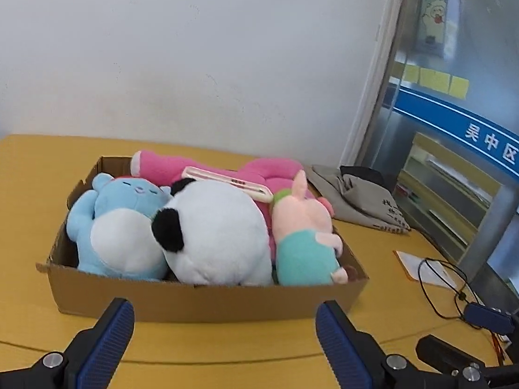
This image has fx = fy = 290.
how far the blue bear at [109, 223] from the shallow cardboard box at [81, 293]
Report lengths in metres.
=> 0.090 metres or so.
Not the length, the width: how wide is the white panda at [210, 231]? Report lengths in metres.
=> roughly 0.137 metres
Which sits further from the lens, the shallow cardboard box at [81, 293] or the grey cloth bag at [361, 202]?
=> The grey cloth bag is further away.
